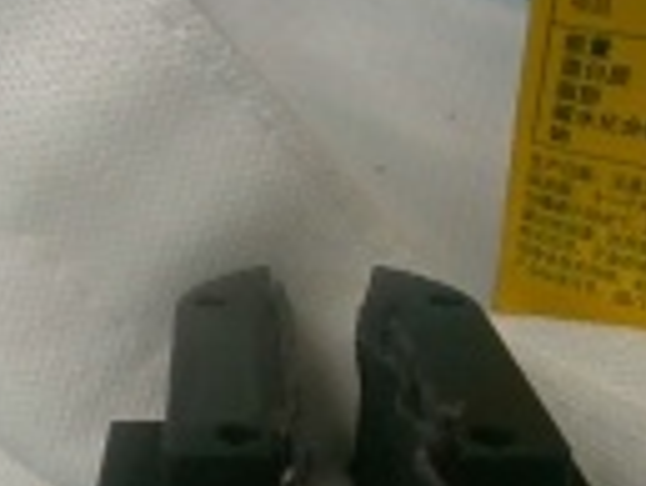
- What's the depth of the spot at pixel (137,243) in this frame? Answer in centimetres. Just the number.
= 9.6
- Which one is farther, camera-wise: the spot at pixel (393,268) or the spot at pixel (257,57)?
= spot at pixel (257,57)
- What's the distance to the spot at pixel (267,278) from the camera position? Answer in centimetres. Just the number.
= 9.4
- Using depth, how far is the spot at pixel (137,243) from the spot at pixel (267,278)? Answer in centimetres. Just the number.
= 1.2
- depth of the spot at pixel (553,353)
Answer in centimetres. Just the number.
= 11.0
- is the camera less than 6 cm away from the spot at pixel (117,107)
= no
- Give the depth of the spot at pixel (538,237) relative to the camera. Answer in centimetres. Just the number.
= 11.2
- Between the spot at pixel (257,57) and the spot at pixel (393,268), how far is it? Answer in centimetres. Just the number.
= 8.3
